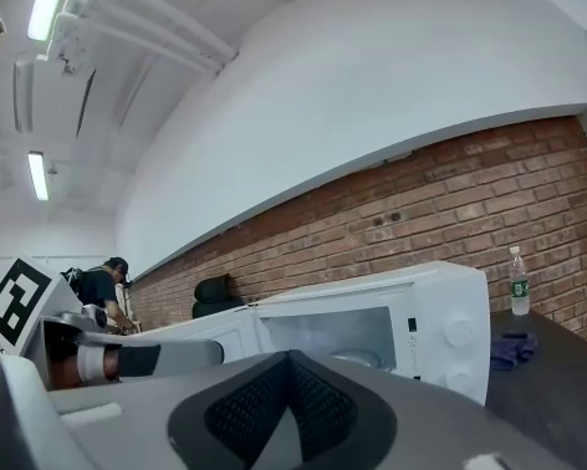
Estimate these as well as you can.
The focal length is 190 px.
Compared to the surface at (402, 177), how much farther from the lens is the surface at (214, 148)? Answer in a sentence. From the viewpoint, the surface at (214, 148) is farther than the surface at (402, 177) by approximately 487 mm.
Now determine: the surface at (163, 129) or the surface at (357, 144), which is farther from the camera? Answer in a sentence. In this photo, of the surface at (163, 129) and the surface at (357, 144), the more distant one is the surface at (163, 129).
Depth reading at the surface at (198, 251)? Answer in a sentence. Relative to the camera, the surface at (198, 251) sits at a depth of 1431 mm.
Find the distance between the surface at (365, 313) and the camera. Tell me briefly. The surface at (365, 313) is at a depth of 526 mm.
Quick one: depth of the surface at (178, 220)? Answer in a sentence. Looking through the camera, the surface at (178, 220) is about 1400 mm away.
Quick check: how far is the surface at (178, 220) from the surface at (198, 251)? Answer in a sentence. From the surface at (178, 220) to the surface at (198, 251) it is 304 mm.
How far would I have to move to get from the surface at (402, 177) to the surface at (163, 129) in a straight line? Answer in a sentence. Taking depth into account, the surface at (402, 177) and the surface at (163, 129) are 2502 mm apart.
